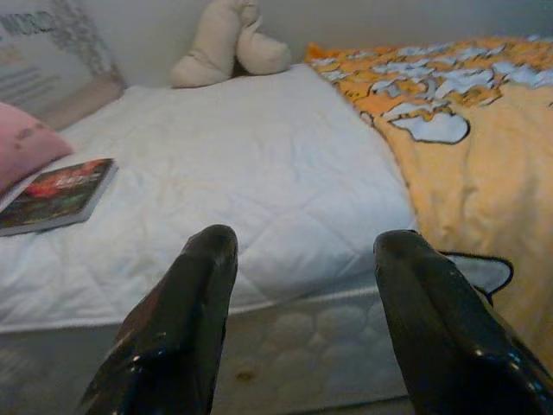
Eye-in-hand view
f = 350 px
Prompt: What's the range from the camera to the spot at pixel (231, 118)? Tell me briefly.
Response: Estimated at 787mm.

Prompt: For my depth test, please say which of the spot at pixel (202, 178) and the spot at pixel (422, 213) is the farther object. Answer in a sentence.
Response: The spot at pixel (202, 178) is the more distant one.

Prompt: Does the camera see the spot at pixel (276, 288) at a greater distance than the spot at pixel (449, 146)? Reply YES or NO.
Response: NO

Prompt: Range to the bed at (260, 173)? Answer in a sentence.
Response: It's about 546mm away.

Prompt: what's the real distance the spot at pixel (202, 178) to the bed at (260, 173)
Tell me briefly.
Response: About 92mm, straight-line.

Prompt: How far away does the spot at pixel (248, 174) sit from the point where this was shot? Tell me briefly.
Response: 547mm or so.

Prompt: Say the depth of the spot at pixel (507, 156). Tell me briefly.
Response: About 485mm from the camera.

